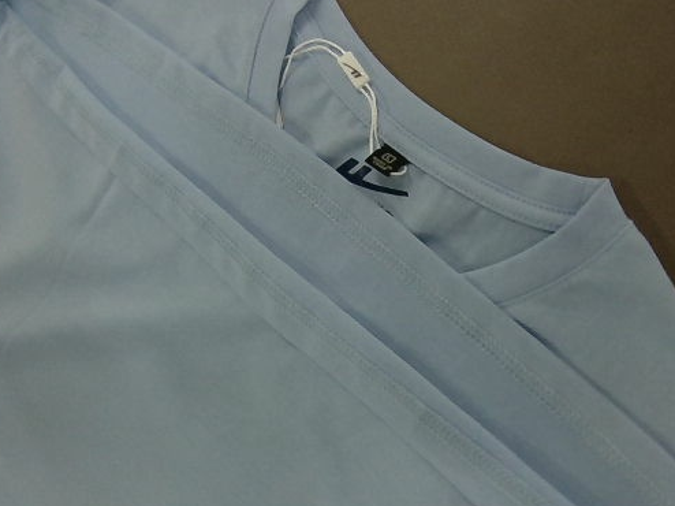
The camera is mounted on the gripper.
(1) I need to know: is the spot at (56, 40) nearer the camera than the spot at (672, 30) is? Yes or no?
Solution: No
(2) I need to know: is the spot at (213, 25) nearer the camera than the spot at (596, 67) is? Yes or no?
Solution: No
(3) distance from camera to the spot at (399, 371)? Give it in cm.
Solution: 28.7
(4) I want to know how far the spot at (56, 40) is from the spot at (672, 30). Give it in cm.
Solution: 32.6
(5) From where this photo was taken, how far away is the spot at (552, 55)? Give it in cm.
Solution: 26.7
